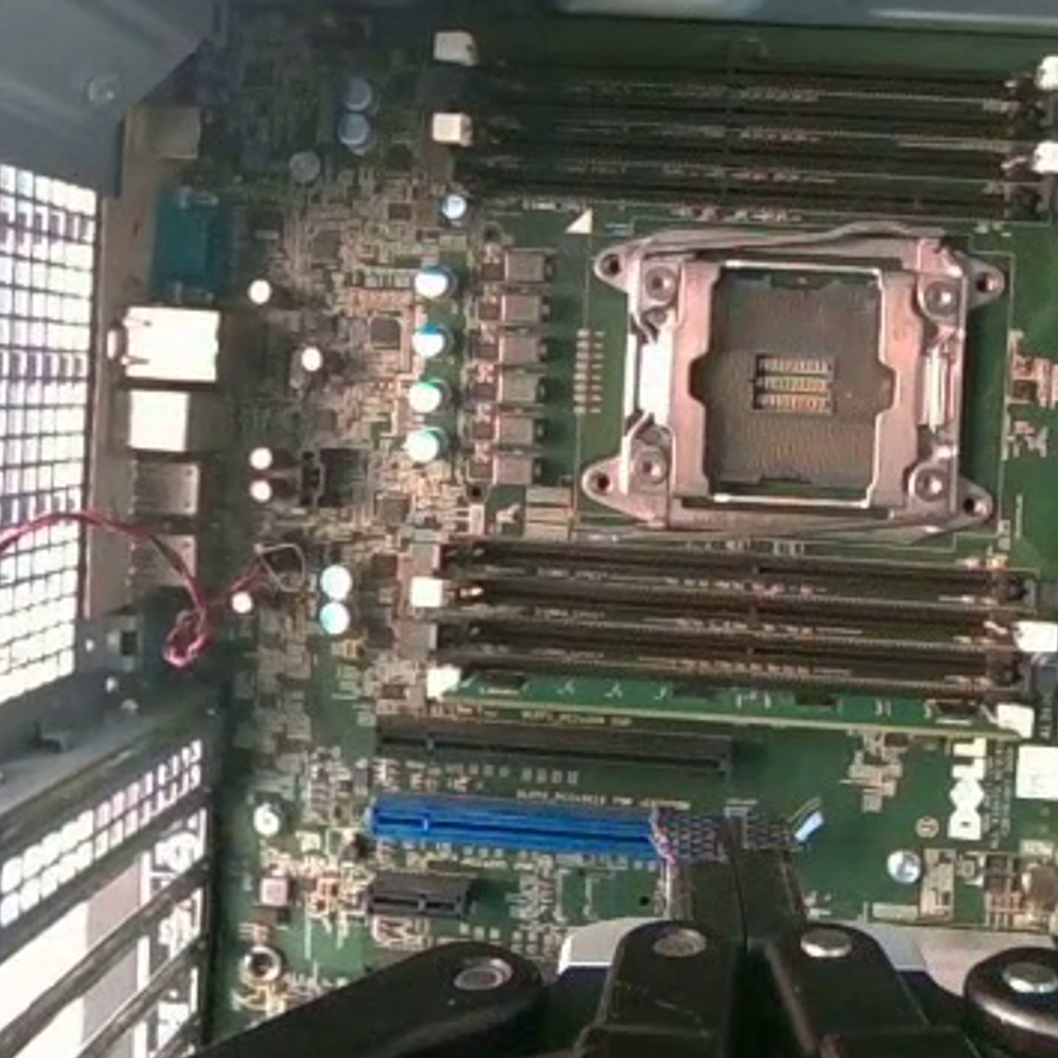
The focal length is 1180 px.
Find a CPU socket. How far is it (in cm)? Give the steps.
Location: (799, 360)
Endpoints: (627, 370), (962, 385)
Size in the image = √((962 - 627)² + (385 - 370)²) = 335 px
Physical size ≈ 8.4 cm
Depth = focal length · physical size / size in the image = 1180 · 8.4 / 335 = 29.6 cm
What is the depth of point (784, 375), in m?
0.299
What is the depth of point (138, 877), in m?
0.271
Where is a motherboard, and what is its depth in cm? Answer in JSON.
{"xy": [730, 401], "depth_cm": 30.0}
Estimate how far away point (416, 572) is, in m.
0.307
